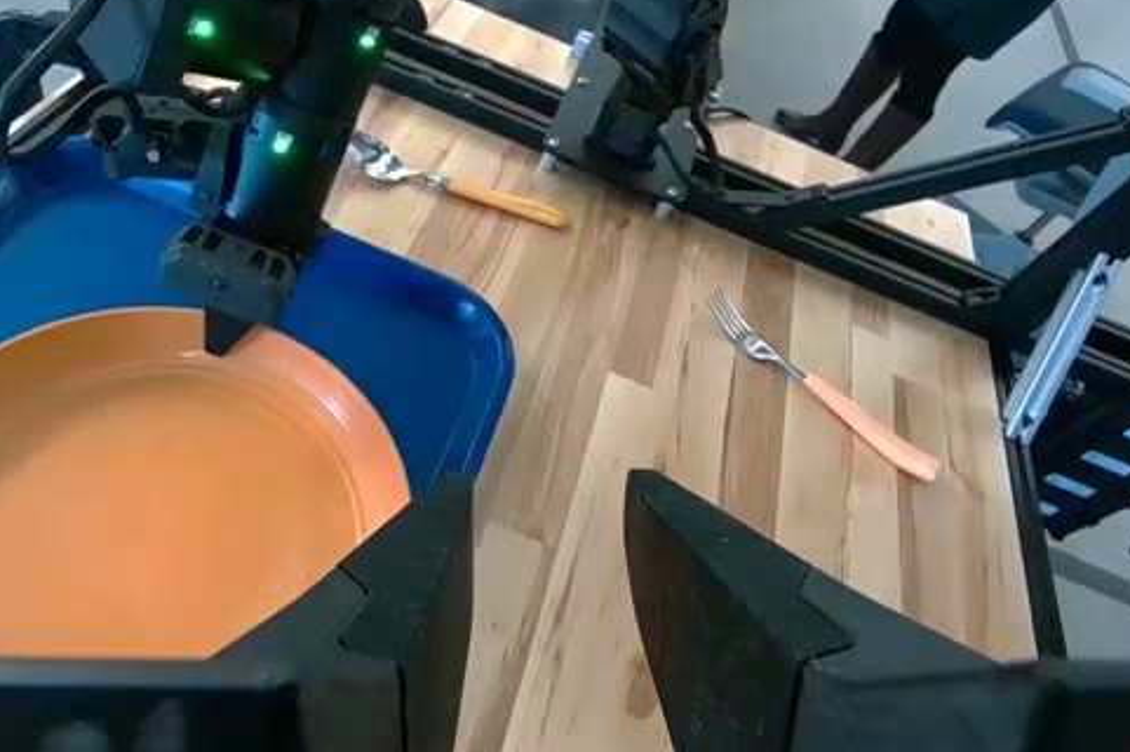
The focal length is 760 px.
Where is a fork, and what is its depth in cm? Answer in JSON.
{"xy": [903, 454], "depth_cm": 55.0}
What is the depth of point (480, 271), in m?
0.563
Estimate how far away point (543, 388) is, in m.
0.514
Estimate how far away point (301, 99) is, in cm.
33.6
